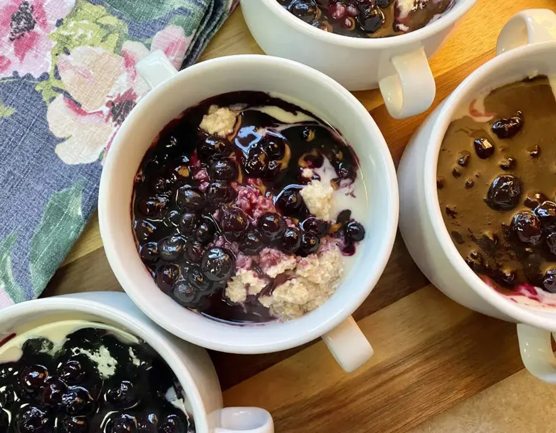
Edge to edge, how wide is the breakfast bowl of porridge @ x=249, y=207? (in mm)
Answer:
~117 millimeters
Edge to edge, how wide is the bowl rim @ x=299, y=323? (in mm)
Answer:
~110 millimeters
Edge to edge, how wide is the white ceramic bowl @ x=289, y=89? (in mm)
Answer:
~113 millimeters
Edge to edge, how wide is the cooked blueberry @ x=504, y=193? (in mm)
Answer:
~13 millimeters
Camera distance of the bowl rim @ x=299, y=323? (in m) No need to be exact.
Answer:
~0.31 meters
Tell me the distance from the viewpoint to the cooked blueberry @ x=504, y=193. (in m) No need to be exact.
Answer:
~0.32 meters
